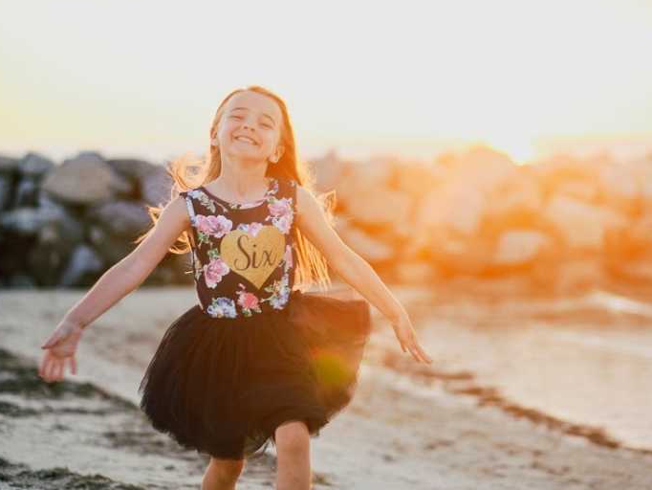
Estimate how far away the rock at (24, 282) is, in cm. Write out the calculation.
Edges: (9, 282), (35, 283)
Physical size ≈ 32.1 cm
Size in the image = √((35 − 9)² + (283 − 282)²) = 26 px
Focal length ≈ 960 px
Depth = focal length × physical size ÷ size in the image = 960 × 32.1 ÷ 26 = 1185.2 cm
